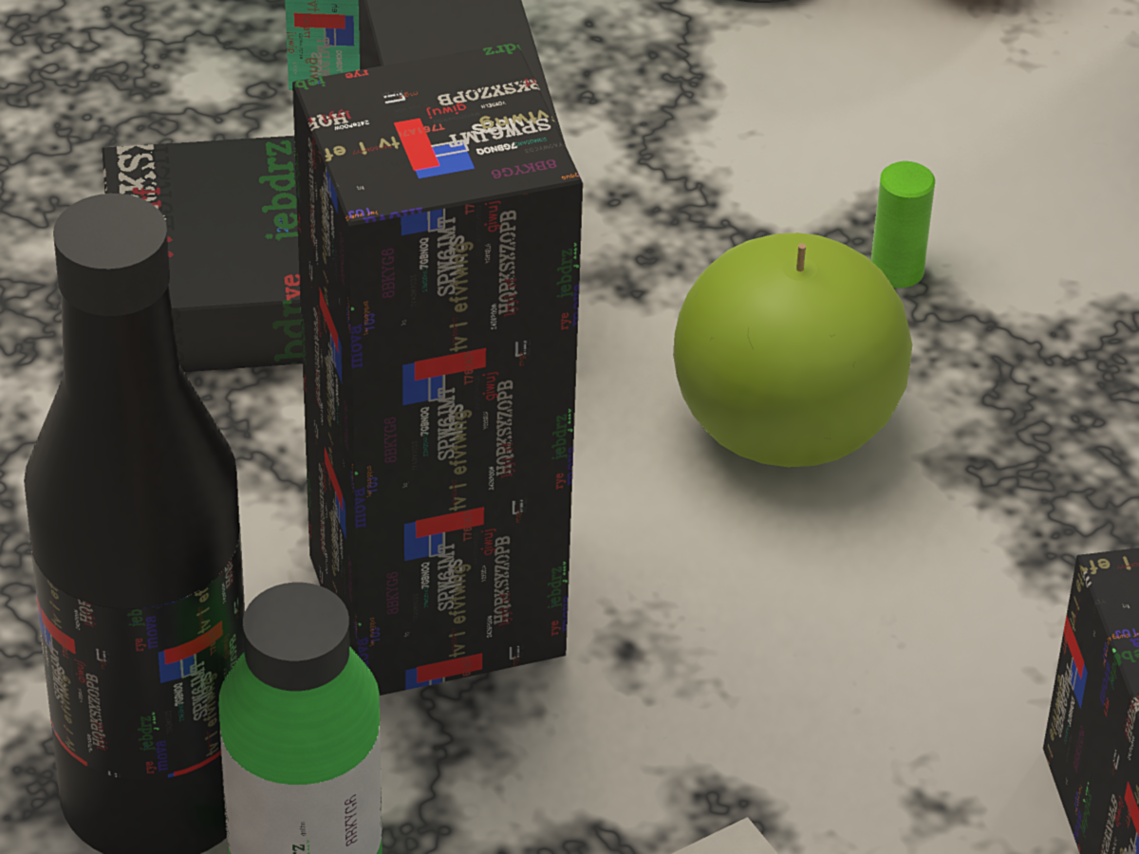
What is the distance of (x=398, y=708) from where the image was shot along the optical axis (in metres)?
1.173

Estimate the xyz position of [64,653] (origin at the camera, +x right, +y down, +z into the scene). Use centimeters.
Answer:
(-14.6, 6.5, 107.1)

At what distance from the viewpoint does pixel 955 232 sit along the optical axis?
52.75 inches

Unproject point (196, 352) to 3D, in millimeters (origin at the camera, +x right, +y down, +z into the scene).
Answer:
(-128, -25, 1272)

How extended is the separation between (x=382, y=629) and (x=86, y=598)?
13.4 cm

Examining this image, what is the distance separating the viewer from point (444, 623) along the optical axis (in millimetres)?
1161

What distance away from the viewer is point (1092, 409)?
1277 mm

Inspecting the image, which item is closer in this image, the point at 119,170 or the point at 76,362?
the point at 76,362

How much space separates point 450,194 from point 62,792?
0.759 ft

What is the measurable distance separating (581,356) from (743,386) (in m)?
0.098

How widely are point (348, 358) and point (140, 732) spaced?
0.125 metres

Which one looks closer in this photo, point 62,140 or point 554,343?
point 554,343

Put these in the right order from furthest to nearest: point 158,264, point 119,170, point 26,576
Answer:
point 119,170 > point 26,576 > point 158,264

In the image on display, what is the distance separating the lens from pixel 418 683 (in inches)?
46.35

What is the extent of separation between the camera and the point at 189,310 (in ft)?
4.126

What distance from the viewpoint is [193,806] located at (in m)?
1.113

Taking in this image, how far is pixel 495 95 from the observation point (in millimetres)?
1073
